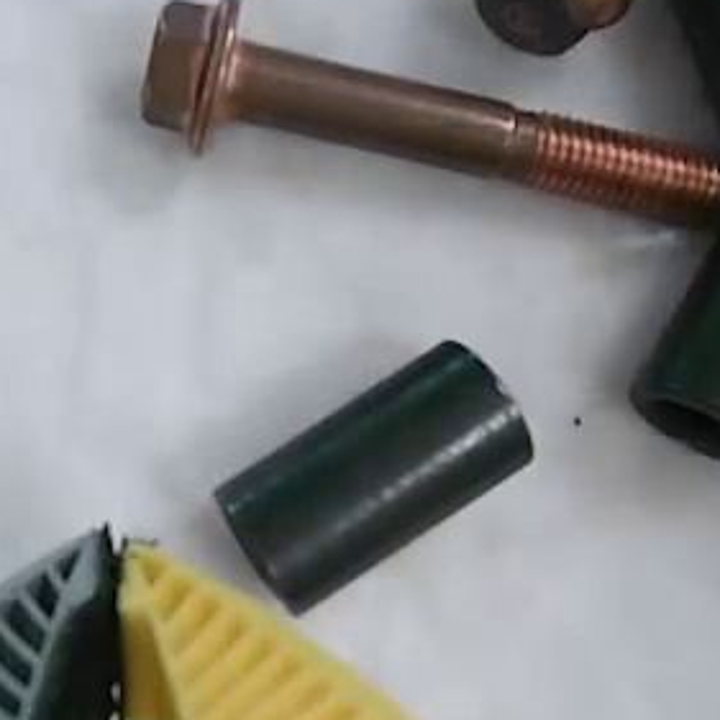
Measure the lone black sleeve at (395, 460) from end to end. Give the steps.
True size: about 3.7 cm
Edges: (246, 559), (503, 390)
Size in the image = sqrt((503 - 246)^2 + (559 - 390)^2) = 308 px
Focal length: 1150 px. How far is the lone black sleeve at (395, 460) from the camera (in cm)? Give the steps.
Distance = focal length * true size / size in the image = 1150 * 3.7 / 308 = 13.8 cm
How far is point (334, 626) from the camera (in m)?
0.15
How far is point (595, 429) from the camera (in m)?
0.15
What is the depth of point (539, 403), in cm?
14.7
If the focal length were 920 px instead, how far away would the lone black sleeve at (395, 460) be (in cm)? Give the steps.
Distance = focal length * true size / size in the image = 920 * 3.7 / 308 = 11.1 cm
